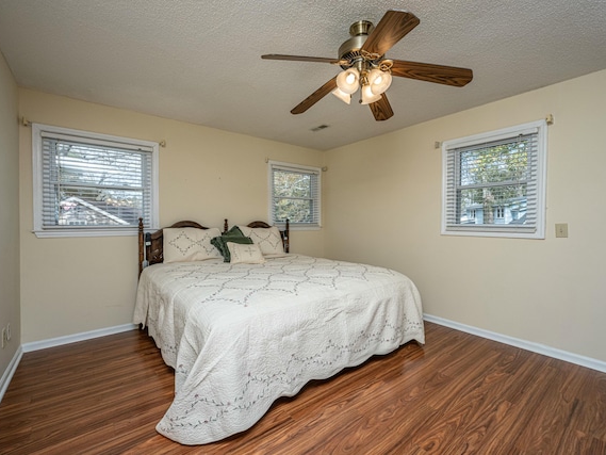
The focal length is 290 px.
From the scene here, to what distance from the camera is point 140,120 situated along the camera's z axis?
3199mm

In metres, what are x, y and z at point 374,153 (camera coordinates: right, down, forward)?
(0.99, -1.02, 4.00)

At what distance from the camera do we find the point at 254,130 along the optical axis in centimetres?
379

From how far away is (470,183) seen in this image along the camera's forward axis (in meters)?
3.07

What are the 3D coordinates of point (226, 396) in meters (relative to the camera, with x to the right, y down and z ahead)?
(-0.40, 0.88, 1.52)

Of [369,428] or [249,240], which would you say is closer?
[369,428]

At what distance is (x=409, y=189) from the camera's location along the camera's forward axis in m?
3.55

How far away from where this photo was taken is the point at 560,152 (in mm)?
2426

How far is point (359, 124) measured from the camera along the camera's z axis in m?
3.50

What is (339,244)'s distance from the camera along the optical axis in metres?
4.59

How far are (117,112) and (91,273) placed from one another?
5.52ft

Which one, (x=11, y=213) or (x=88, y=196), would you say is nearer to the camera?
(x=11, y=213)

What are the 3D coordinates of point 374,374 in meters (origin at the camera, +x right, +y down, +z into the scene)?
(0.55, 1.12, 2.20)

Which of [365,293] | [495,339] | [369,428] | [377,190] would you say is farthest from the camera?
[377,190]

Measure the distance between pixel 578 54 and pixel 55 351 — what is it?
482cm

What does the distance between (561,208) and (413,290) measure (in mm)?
1413

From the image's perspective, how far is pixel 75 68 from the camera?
2289 mm

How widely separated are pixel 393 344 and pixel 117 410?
202 cm

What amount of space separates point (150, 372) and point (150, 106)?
2.51 metres

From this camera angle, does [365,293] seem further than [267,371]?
Yes

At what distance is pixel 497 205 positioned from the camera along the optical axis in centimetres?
287

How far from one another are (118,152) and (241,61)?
6.00ft

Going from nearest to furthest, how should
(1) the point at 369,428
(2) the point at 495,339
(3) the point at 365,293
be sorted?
1. (1) the point at 369,428
2. (3) the point at 365,293
3. (2) the point at 495,339
